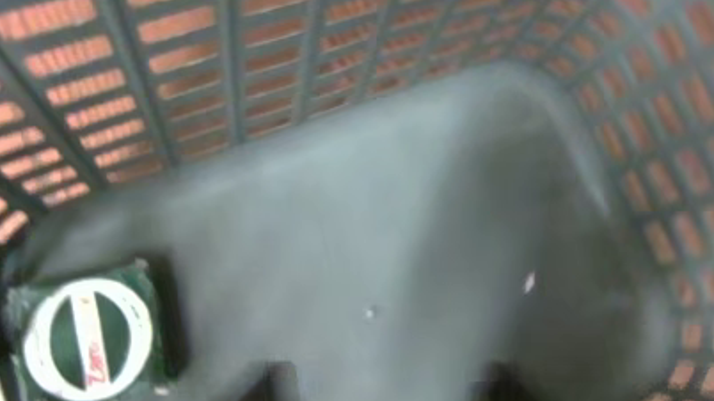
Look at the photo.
**From this vantage point, how far off is the spot at pixel 349,109, in m? Reply in plain English.**
Along the camera's viewing axis, the spot at pixel 349,109 is 0.368 m out.

**I'm trying to tell which is farther from the camera, the spot at pixel 404,229 or the spot at pixel 2,252. Reply in plain English.**
Ranking the spot at pixel 404,229 and the spot at pixel 2,252 by depth, the farther comes out as the spot at pixel 404,229.

**How far away from the viewer does the spot at pixel 588,279 sit, in m? Reply in plain English.**
The z-distance from the camera to the spot at pixel 588,279 is 0.375 m.

**depth from camera for the spot at pixel 240,128
(Unit: m) Reply in plain English.**
Seen from the camera, the spot at pixel 240,128 lies at a depth of 0.319 m.

**Along the viewing direction, how far away is the spot at pixel 123,256, in m? Reply in plain English.**
From the lens, the spot at pixel 123,256 is about 0.319 m away.

**So how far is the spot at pixel 588,279 from the spot at pixel 2,252, in m? Reply in plain English.**
The distance separating the spot at pixel 588,279 and the spot at pixel 2,252 is roughly 0.341 m.

**Using depth, how far is the spot at pixel 240,128 from the spot at pixel 404,229, in m? Reply in plain English.**
The actual distance between the spot at pixel 240,128 and the spot at pixel 404,229 is close to 0.117 m.

